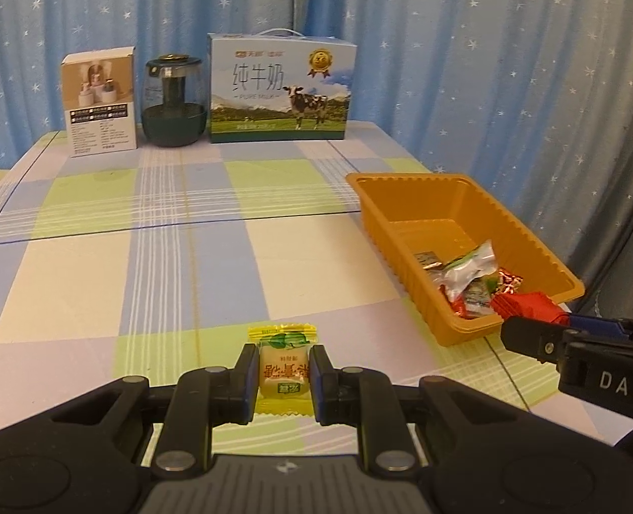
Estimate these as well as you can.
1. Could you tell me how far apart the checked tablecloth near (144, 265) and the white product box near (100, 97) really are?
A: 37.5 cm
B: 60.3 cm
A: 37.5 cm
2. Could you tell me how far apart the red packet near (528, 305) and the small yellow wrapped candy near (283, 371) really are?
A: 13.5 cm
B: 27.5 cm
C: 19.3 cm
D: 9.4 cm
A: 13.5 cm
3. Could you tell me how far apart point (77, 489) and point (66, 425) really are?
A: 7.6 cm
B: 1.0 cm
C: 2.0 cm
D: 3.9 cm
C: 2.0 cm
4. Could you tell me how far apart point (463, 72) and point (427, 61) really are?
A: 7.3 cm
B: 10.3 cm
B: 10.3 cm
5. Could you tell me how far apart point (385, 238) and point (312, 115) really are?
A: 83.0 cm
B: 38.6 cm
B: 38.6 cm
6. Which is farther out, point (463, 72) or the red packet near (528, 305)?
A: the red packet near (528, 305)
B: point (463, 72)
B: point (463, 72)
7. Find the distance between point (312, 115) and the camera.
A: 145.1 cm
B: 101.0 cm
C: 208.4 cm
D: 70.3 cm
D: 70.3 cm
